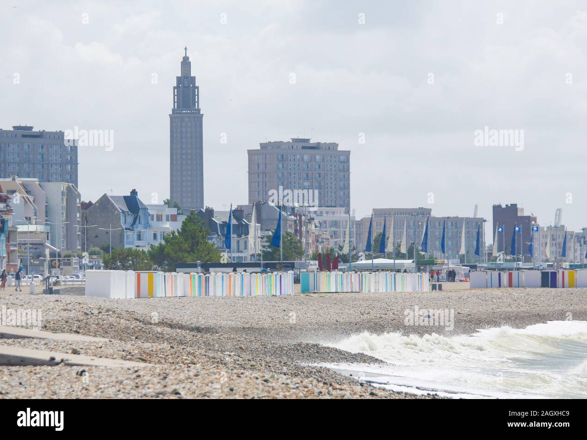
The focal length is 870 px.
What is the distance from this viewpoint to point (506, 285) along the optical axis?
227ft

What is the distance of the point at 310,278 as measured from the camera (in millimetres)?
57563

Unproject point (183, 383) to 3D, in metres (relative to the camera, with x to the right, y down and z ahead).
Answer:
(-1.87, 2.79, 14.82)

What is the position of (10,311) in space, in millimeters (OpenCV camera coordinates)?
(-8843, 2855, 27076)

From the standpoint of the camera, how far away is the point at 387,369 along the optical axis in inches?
980

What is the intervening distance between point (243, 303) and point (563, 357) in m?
15.9

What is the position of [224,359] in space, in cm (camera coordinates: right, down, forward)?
(-158, 321, 2000)

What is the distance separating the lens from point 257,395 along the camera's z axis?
1451cm

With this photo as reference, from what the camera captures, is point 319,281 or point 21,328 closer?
point 21,328

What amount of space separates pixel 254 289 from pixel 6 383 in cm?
3717

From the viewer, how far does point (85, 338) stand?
71.8ft

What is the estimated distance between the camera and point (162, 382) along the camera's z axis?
14.9m

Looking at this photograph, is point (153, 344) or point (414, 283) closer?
point (153, 344)

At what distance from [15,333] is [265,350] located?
23.5 ft

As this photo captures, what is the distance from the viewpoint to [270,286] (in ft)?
176

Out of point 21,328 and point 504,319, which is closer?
point 21,328

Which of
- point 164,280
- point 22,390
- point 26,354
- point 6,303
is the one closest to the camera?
point 22,390

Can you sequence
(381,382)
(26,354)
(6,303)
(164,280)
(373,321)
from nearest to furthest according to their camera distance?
(26,354) → (381,382) → (6,303) → (373,321) → (164,280)

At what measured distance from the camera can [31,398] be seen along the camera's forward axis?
13.8m

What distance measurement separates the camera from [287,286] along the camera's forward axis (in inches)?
2189

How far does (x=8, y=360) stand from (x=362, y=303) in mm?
30219

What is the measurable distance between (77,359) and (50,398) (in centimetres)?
366

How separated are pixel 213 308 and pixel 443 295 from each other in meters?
21.4
